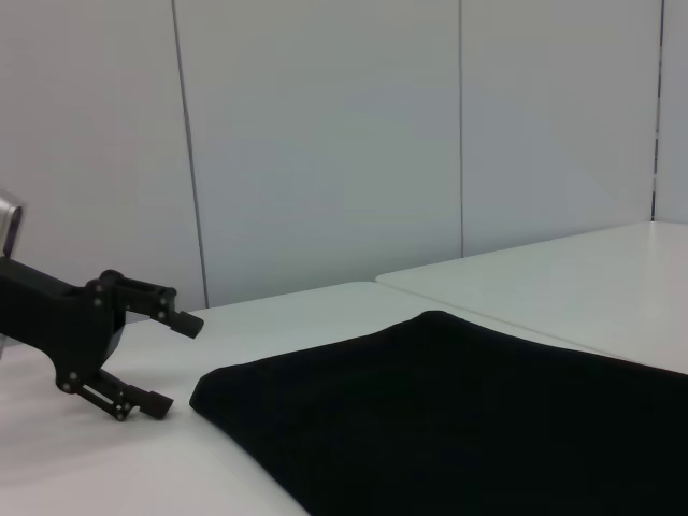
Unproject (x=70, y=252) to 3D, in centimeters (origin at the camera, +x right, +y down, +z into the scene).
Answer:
(-30.7, -0.8, 72.0)

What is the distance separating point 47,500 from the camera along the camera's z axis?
0.362 m

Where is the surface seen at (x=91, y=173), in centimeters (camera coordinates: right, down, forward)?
(-28.2, -9.4, 71.6)

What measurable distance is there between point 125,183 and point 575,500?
1.909ft

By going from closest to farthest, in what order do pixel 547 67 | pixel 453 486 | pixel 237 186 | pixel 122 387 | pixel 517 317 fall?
pixel 453 486 < pixel 122 387 < pixel 517 317 < pixel 237 186 < pixel 547 67

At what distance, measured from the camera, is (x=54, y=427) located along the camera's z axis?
0.455m

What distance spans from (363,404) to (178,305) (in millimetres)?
401

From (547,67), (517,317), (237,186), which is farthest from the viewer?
(547,67)

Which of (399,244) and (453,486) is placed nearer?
(453,486)

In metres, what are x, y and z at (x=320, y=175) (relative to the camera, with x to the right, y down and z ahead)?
(-0.039, -0.109, 0.849)

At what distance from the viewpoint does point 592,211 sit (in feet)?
3.587

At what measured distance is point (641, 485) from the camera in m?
0.341

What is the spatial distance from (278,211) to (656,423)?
0.531 meters

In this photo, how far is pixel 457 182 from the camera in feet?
3.140

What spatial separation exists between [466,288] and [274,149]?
29.1cm

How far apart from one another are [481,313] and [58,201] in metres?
0.463

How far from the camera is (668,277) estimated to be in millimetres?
775

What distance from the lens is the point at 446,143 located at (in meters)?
0.937

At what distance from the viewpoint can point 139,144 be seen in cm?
73.3

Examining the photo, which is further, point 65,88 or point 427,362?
point 65,88

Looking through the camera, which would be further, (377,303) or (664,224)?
(664,224)

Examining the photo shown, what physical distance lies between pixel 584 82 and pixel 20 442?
0.930 meters

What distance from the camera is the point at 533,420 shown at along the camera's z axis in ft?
1.374
